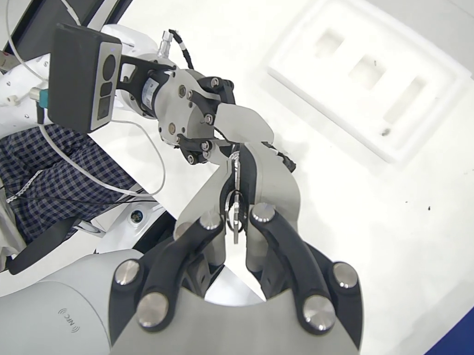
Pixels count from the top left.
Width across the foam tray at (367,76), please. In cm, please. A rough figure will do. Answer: Around 22 cm
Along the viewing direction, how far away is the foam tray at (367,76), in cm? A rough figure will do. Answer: Around 41 cm
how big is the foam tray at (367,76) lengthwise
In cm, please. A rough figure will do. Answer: Around 34 cm
